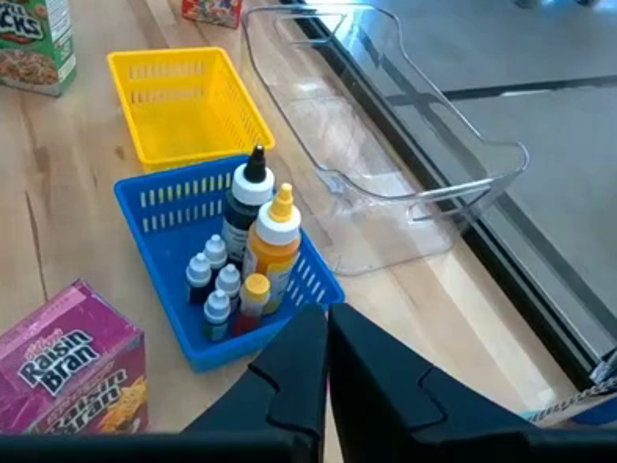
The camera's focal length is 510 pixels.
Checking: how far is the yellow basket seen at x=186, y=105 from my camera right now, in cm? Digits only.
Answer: 51.8
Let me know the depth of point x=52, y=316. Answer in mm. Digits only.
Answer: 217
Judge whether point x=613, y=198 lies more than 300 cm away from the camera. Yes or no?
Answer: No.
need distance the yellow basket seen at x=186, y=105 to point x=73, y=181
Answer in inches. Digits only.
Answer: 5.7
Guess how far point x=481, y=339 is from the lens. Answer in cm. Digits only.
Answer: 41.5
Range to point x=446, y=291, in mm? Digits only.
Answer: 441
